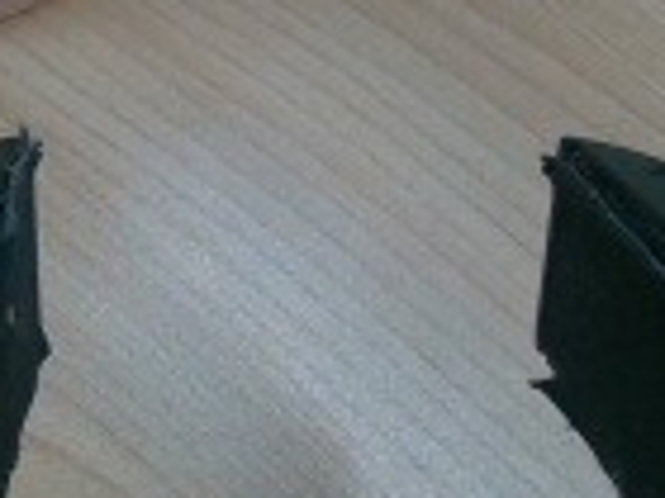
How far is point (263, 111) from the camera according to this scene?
18.7cm

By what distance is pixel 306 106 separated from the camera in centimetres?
18.8

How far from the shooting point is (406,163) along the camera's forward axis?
0.615 feet

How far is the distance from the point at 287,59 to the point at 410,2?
0.028 meters

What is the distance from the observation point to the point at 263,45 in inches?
7.51

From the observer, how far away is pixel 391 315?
17.8cm

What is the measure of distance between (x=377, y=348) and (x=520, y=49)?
0.065m

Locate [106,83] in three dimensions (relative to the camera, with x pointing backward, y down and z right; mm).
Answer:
(-184, -30, -41)

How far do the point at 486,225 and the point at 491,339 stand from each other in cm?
2.0

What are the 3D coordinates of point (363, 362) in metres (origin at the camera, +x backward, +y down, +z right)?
(-0.175, 0.018, 0.004)

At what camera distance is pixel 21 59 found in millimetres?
183

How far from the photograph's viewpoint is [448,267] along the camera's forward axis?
182 millimetres

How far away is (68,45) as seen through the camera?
7.28 inches

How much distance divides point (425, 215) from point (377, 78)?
2.8 centimetres

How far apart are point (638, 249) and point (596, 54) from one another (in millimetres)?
124

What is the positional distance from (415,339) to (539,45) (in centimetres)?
6.3

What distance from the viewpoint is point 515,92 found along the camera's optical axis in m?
0.195

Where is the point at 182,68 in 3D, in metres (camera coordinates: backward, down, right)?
(-0.187, -0.033, -0.028)

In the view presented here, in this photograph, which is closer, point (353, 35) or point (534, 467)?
point (534, 467)
